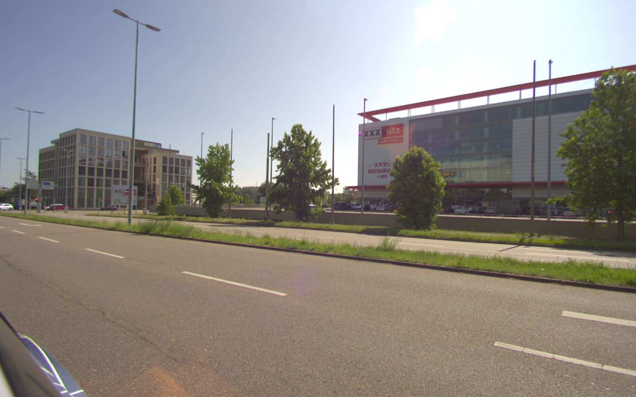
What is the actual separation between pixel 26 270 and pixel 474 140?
8571cm

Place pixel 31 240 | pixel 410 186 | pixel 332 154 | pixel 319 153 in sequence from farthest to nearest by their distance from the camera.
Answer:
pixel 319 153 > pixel 332 154 > pixel 410 186 > pixel 31 240

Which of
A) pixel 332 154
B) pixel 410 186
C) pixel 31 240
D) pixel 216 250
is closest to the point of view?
pixel 216 250

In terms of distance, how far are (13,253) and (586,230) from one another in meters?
33.4

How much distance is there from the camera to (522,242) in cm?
1800

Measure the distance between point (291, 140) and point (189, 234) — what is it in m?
23.3

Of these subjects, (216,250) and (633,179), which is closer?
(216,250)

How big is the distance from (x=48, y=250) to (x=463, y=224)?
29909mm

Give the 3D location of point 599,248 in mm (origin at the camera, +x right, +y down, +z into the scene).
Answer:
(13321, 2318, 15946)

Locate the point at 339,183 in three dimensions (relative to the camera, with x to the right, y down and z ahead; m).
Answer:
(2.27, -1.56, 34.94)

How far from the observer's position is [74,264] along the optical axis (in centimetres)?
823

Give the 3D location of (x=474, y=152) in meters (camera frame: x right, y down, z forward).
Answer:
(37.25, -10.64, 79.71)

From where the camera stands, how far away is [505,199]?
69631 millimetres

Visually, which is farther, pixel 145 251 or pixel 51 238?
pixel 51 238

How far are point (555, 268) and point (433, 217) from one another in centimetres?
2022

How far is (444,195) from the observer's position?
26.1 meters

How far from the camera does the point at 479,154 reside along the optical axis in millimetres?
78961

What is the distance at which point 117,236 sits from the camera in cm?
1543

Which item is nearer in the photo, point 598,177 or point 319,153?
point 598,177

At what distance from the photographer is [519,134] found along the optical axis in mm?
73965

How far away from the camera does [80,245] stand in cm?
1189

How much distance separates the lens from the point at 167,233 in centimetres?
1489

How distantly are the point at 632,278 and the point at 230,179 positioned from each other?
133 feet
